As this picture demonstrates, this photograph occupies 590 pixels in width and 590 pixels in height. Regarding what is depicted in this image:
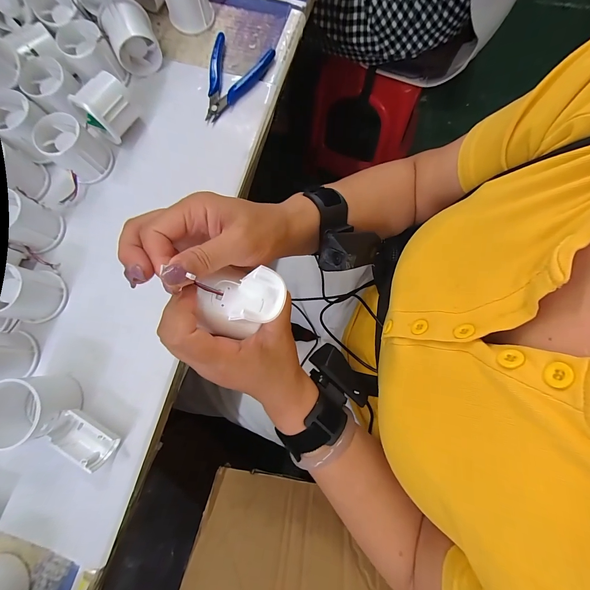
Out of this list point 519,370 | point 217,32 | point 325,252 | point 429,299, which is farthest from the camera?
point 217,32

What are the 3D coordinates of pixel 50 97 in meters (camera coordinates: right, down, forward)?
(-0.273, -0.221, 0.316)

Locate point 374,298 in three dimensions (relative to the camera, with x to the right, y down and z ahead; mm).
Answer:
(104, 4, 370)

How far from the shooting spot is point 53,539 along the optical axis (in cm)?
27.5

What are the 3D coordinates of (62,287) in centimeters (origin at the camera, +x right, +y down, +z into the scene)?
(-26.1, -0.8, 31.8)

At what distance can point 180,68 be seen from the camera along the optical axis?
0.372 meters

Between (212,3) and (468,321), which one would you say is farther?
(212,3)

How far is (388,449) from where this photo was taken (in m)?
0.223

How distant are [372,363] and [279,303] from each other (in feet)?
0.702

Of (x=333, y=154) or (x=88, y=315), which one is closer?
(x=88, y=315)

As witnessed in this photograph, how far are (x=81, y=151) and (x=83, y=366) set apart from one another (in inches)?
9.23

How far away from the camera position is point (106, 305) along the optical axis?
33.4 cm

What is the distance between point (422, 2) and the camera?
54.0cm

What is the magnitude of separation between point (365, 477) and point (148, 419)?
0.225 m

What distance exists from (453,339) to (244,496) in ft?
0.998

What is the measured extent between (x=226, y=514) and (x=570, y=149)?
1.446ft

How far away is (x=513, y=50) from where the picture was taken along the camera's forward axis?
4.111ft

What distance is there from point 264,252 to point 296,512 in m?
0.307

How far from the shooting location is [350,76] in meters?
0.748

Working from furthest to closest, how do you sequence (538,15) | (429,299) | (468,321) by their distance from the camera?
1. (538,15)
2. (429,299)
3. (468,321)

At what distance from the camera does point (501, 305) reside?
179mm

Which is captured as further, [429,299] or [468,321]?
[429,299]

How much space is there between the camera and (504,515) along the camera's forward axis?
5.93 inches
